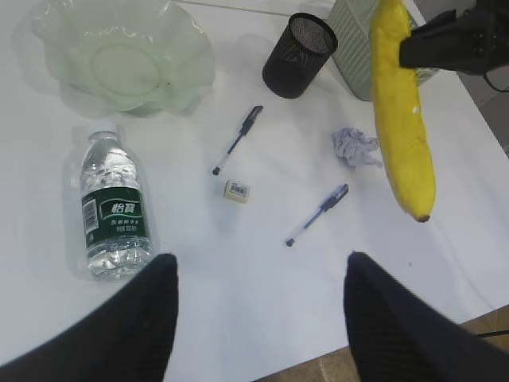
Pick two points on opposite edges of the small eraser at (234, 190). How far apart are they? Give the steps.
Actual span ≈ 3.3 cm
Opposite edges: (225, 187), (249, 195)
Span in the image = √((249 - 225)² + (195 - 187)²) = 25 px
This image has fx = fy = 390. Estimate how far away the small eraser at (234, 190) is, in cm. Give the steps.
Distance from the camera = focal length × actual span / span in the image = 390 × 3.3 / 25 = 51.5 cm
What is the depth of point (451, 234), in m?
0.645
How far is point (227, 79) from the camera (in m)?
0.612
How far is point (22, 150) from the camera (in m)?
0.437
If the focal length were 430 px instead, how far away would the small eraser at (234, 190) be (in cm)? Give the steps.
Distance from the camera = focal length × actual span / span in the image = 430 × 3.3 / 25 = 56.8 cm
